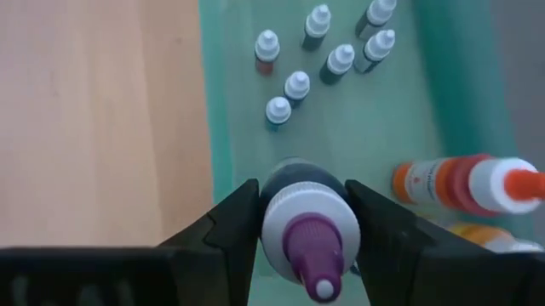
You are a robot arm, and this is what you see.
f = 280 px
[INFO] the purple-tipped food coloring bottle located at (304, 229) depth from viewpoint: 2.6 inches.
[INFO] the purple-tipped food coloring bottle located at (304, 229) grasp width: 1.0 inches.
